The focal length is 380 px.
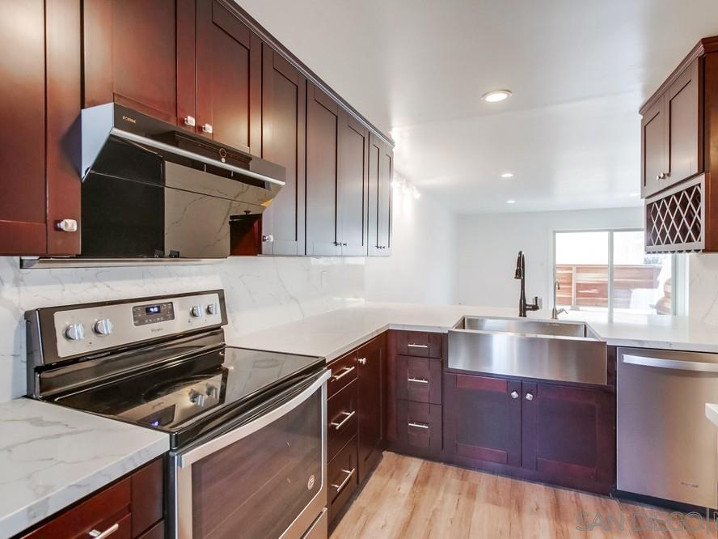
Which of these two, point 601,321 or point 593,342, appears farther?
point 601,321

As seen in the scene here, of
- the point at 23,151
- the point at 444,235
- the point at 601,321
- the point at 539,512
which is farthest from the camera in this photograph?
the point at 444,235

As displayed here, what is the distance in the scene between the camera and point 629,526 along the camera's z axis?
186 centimetres

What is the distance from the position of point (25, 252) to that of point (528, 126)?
2960mm

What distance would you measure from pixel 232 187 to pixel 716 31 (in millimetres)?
2149

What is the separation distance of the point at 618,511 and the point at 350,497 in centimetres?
140

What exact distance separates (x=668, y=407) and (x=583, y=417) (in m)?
0.39

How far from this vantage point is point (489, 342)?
2256 millimetres

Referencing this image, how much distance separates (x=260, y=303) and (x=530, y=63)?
73.7 inches

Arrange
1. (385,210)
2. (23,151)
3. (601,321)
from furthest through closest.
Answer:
(385,210) → (601,321) → (23,151)

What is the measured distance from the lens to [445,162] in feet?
12.6

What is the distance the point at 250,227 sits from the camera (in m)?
1.70

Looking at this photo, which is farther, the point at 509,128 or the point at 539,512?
the point at 509,128

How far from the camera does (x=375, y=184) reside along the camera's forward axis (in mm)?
2939

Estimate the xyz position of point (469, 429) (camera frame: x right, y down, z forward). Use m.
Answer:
(0.68, 0.98, 2.33)

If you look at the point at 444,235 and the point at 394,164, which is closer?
the point at 394,164

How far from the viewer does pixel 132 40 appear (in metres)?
1.12

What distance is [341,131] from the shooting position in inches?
93.5

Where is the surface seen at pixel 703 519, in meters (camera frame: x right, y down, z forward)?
(1.74, 1.26, 1.90)

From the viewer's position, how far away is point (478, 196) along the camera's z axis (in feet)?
19.3

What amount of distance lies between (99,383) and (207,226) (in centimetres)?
63

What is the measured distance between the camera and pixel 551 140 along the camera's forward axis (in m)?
3.13

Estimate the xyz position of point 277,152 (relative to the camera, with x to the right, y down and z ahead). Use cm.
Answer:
(-38, -54, 178)
